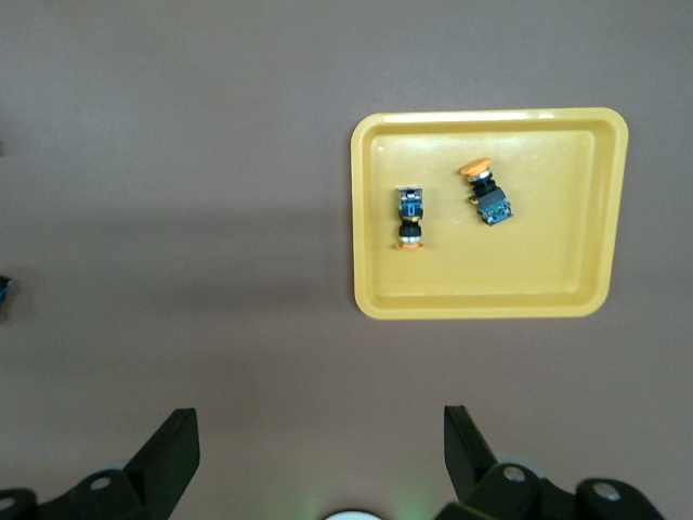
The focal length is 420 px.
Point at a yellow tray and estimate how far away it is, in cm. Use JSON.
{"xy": [543, 262], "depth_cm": 56.3}
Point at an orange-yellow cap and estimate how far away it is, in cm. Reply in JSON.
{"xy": [472, 168], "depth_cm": 50.6}
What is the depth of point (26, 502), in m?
0.097
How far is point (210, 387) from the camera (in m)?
0.626
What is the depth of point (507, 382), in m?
0.607
